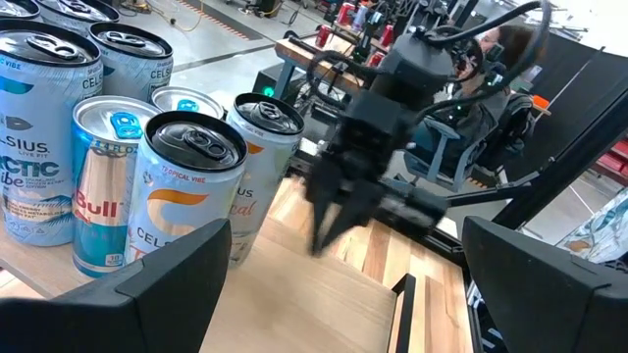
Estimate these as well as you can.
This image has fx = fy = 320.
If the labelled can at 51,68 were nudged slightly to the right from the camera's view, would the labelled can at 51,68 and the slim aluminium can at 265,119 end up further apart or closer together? closer together
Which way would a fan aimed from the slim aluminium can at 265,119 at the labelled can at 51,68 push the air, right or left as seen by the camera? left
